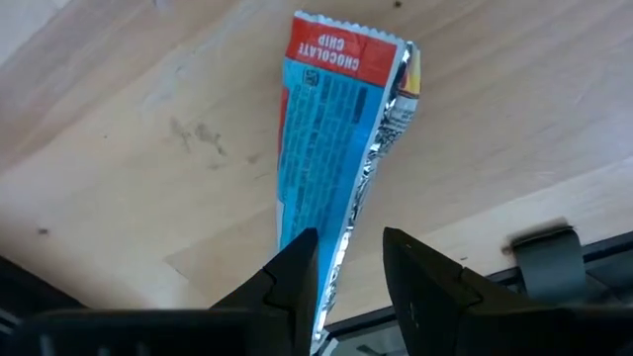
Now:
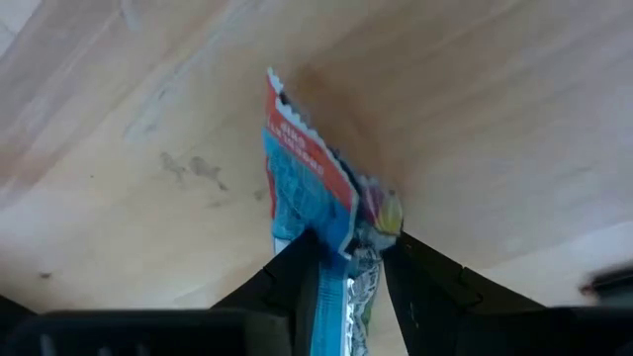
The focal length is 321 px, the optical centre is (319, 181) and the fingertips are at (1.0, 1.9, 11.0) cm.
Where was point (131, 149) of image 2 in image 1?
[144, 115]
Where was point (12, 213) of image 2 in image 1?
[19, 172]
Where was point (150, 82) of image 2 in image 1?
[169, 59]
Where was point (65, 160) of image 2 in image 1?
[80, 124]
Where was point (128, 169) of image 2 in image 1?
[138, 133]
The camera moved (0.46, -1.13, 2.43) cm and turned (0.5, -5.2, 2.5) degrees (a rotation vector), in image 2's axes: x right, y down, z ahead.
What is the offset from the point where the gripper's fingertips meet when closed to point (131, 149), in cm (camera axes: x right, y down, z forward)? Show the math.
Same point in image 1: (144, 115)
Lens distortion: small
Corrected for the turn = (144, 115) rotated by (-0.5, 5.2, -2.5) degrees = (178, 127)
Disparity in x = 178 - 131 = 47 px
Pixels from centre = 178 - 319 = -141 px
Depth = (focal length * move right - pixels from centre * move ahead) / disparity = (321 * 0.46 - (-141) * 2.43) / 47 = (147.66 - (-342.63)) / 47 = 490.29 / 47 = 10.4 cm
Right of the camera = (x - centre x) * depth / focal length = (131 - 319) * 10.4 / 321 = -6.1 cm
Down from the camera = (y - centre y) * depth / focal length = (149 - 181) * 10.4 / 321 = -1.0 cm
From the fingertips = (right, down, depth) - fingertips = (-6.1, -1.0, 10.4) - (1.0, 1.9, 11.0) = (-7.1, -2.9, -0.6) cm
Between the fingers? no
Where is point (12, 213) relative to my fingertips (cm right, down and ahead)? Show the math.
Same point in image 1: (19, 172)
Lens distortion: small
Corrected for the turn = (19, 172) rotated by (-0.5, 5.2, -2.5) degrees = (69, 187)
Disparity in x = 69 - 12 = 57 px
Pixels from centre = 69 - 319 = -250 px
Depth = (focal length * move right - pixels from centre * move ahead) / disparity = (321 * 0.46 - (-250) * 2.43) / 57 = (147.66 - (-607.5)) / 57 = 755.16 / 57 = 13.2 cm
Right of the camera: about -12.8 cm
Down from the camera: about 1.3 cm
From the fingertips = (right, down, depth) - fingertips = (-12.8, 1.3, 13.2) - (1.0, 1.9, 11.0) = (-13.8, -0.6, 2.2) cm
Between the fingers? no
